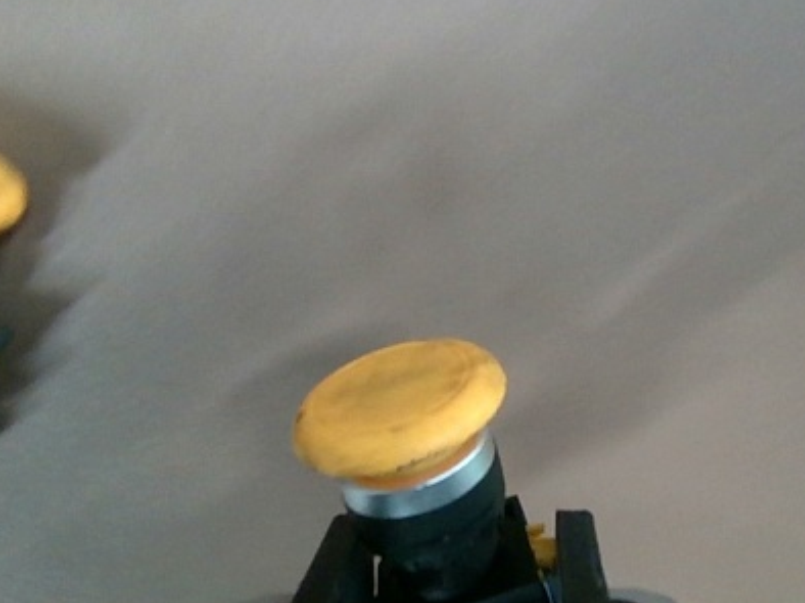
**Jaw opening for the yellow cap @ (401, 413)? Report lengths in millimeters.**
It's about 37 millimeters across.

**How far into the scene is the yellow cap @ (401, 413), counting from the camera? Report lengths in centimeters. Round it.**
The yellow cap @ (401, 413) sits about 13 centimeters away.

